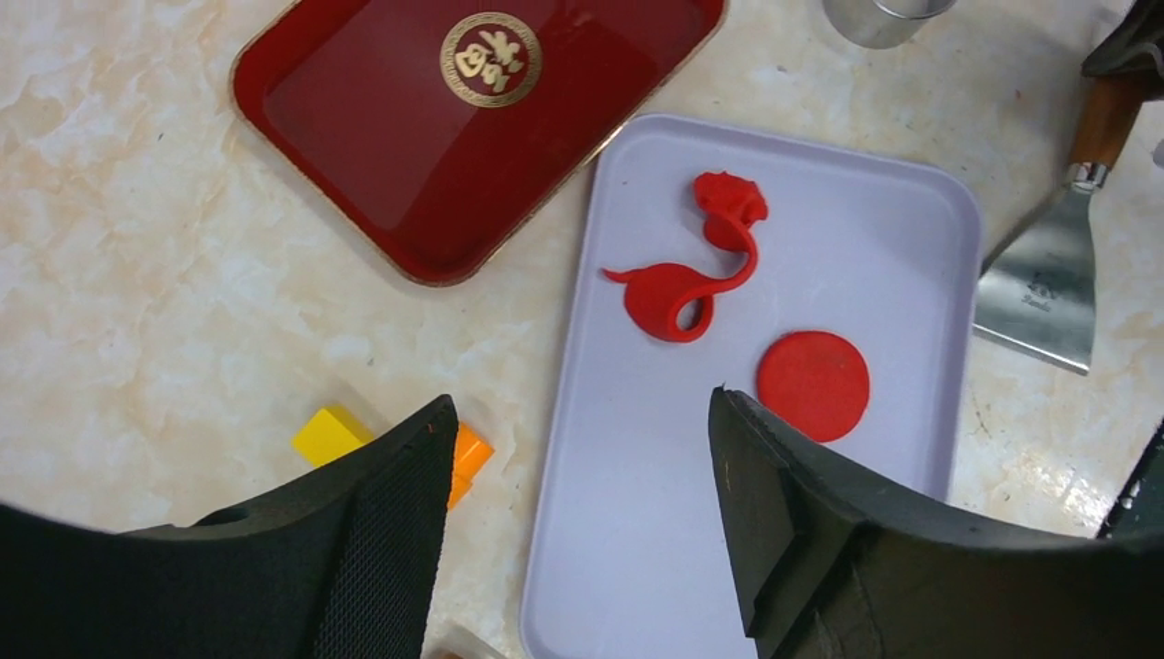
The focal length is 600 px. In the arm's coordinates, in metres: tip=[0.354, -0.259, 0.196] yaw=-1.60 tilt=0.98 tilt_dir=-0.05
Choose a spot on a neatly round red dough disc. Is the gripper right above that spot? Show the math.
Neatly round red dough disc: at (814, 371)
Spot straight below the gripper: (581, 400)
Offset right in the picture ≈ 0.130 m
Offset up in the picture ≈ 0.017 m
Picture right, in the arm's axes = (cos(yaw), sin(yaw)) = (cos(-1.60), sin(-1.60)) = (-0.029, -1.000)
Picture up, in the arm's axes = (-sin(yaw), cos(yaw)) = (1.000, -0.029)
Move = offset right * picture right + offset up * picture up = 0.130 * (-0.029, -1.000) + 0.017 * (1.000, -0.029) = (0.013, -0.130) m
Goal = tip + move = (0.354, -0.259) + (0.013, -0.130) = (0.367, -0.389) m
Length of the move = sqrt(0.013^2 + (-0.130)^2) = 0.131 m
Lined up (within 0.02 m)? 0.131 >= 0.02, so no
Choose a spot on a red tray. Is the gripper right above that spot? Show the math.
Red tray: at (442, 103)
Spot straight below the gripper: (581, 400)
Offset right in the picture ≈ -0.078 m
Offset up in the picture ≈ 0.164 m
Picture right, in the arm's axes = (cos(yaw), sin(yaw)) = (cos(-1.60), sin(-1.60)) = (-0.029, -1.000)
Picture up, in the arm's axes = (-sin(yaw), cos(yaw)) = (1.000, -0.029)
Move = offset right * picture right + offset up * picture up = -0.078 * (-0.029, -1.000) + 0.164 * (1.000, -0.029) = (0.166, 0.073) m
Goal = tip + move = (0.354, -0.259) + (0.166, 0.073) = (0.520, -0.186) m
Length of the move = sqrt(0.166^2 + 0.073^2) = 0.181 m
Lined up (within 0.02 m)? 0.181 >= 0.02, so no
